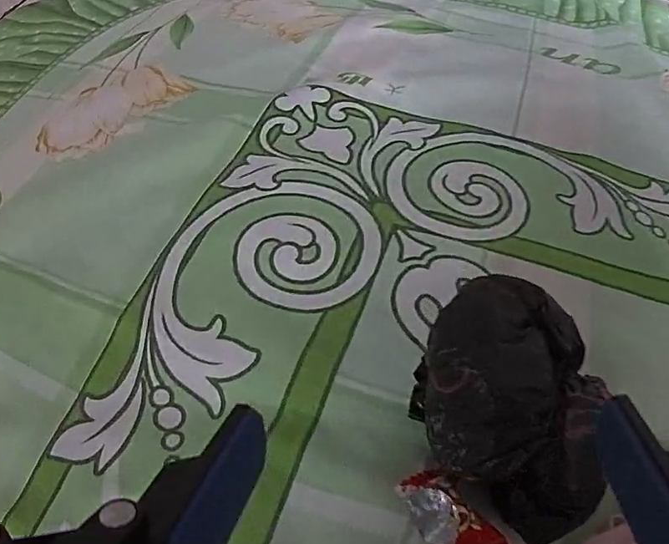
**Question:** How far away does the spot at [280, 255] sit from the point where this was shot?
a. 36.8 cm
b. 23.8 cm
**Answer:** b

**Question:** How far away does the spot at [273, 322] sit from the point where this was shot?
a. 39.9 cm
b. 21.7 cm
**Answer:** b

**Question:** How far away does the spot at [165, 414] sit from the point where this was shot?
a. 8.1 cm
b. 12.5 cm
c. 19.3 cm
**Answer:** c

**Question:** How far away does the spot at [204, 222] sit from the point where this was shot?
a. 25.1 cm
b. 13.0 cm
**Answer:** a

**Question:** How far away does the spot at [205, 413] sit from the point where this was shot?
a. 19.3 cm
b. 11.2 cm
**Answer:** a

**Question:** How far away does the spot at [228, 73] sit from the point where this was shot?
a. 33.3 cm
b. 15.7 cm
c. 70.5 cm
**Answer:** a

